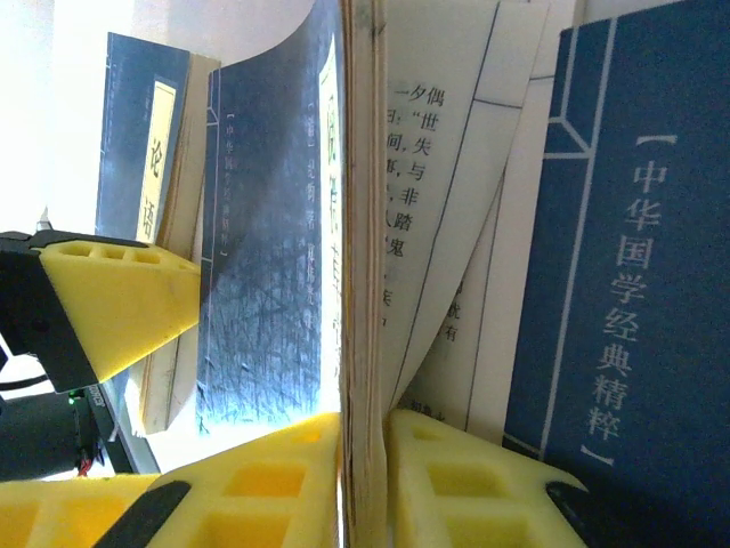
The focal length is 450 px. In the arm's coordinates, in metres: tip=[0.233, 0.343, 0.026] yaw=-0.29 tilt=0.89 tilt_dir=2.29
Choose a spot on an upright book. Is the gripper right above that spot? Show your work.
Upright book: pixel (356, 171)
Where the gripper would land: (408, 419)
Gap right in the picture ~ 0.009 m (as if seen from straight overhead; perspective puts the point's pixel left of the landing spot)
Gap up in the picture ~ 0.052 m
Picture right, in the arm's axes = (cos(yaw), sin(yaw)) = (cos(-0.29), sin(-0.29)) = (0.958, -0.286)
Picture up, in the arm's axes = (-sin(yaw), cos(yaw)) = (0.286, 0.958)
Move = gap right * picture right + gap up * picture up = 0.009 * (0.958, -0.286) + 0.052 * (0.286, 0.958) = (0.023, 0.047) m
Target = tip + move = (0.233, 0.343) + (0.023, 0.047) = (0.256, 0.390) m
Length of the move = sqrt(0.023**2 + 0.047**2) = 0.052 m
Lined up (within 0.02 m)? 0.052 >= 0.02, so no
